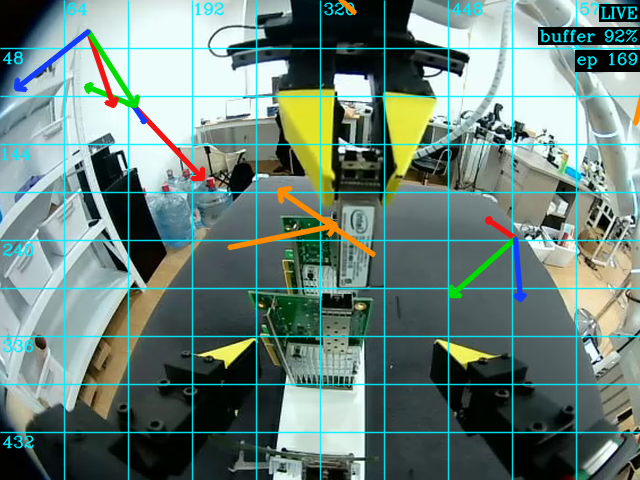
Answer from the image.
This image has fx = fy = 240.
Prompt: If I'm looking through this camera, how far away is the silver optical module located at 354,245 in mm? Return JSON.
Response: {"answer_mm": 87}

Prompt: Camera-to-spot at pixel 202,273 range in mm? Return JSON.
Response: {"answer_mm": 346}

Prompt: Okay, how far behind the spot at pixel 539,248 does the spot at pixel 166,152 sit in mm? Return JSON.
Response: {"answer_mm": 567}

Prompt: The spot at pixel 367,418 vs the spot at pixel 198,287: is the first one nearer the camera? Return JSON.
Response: {"answer": true}

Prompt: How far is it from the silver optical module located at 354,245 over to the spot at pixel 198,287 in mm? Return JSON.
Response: {"answer_mm": 315}

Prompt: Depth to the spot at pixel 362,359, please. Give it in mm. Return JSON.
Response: {"answer_mm": 229}

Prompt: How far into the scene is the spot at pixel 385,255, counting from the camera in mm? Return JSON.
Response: {"answer_mm": 371}

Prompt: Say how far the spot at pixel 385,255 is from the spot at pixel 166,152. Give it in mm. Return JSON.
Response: {"answer_mm": 2311}

